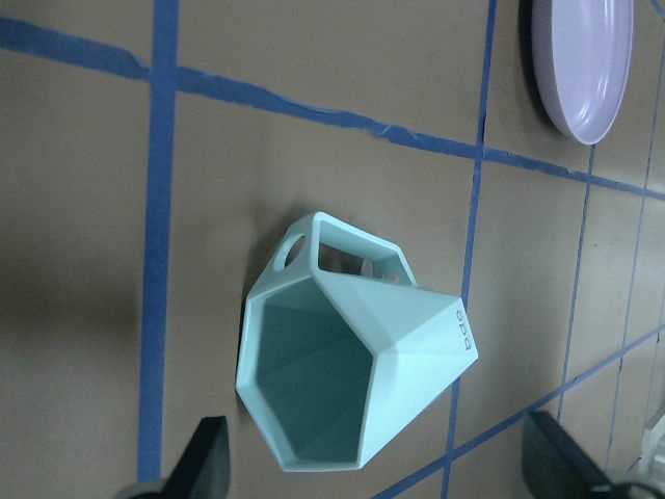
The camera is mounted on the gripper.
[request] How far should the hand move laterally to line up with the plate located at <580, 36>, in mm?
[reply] Right: 216 millimetres.
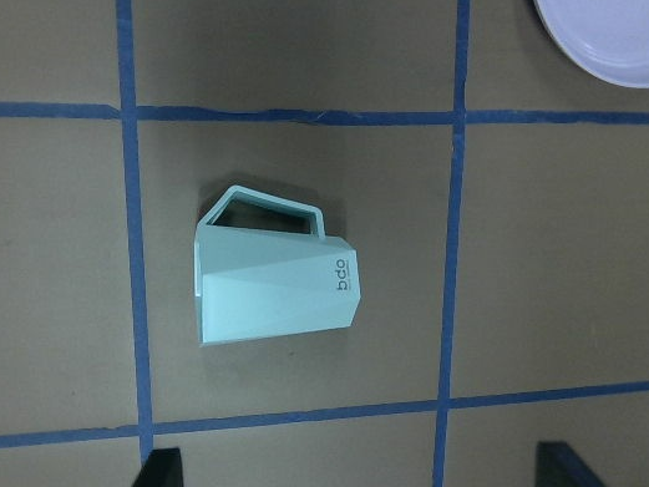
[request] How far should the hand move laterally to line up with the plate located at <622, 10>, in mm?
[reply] Right: 223 millimetres.
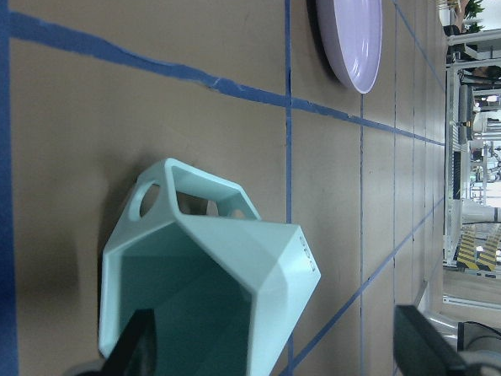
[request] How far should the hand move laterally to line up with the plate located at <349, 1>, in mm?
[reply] Right: 118 millimetres.
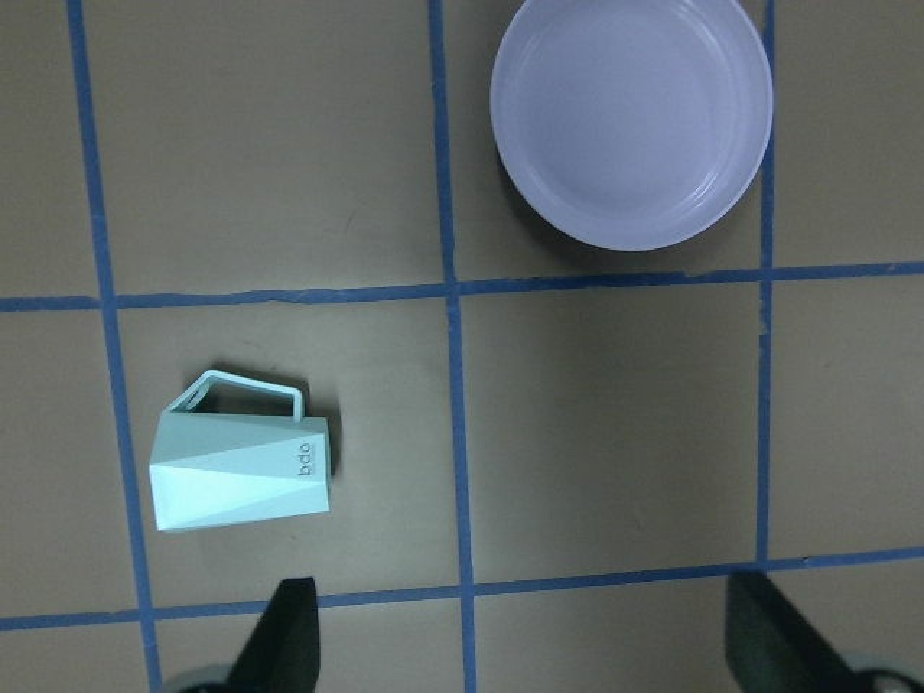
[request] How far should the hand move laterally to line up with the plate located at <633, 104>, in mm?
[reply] Right: 106 millimetres.
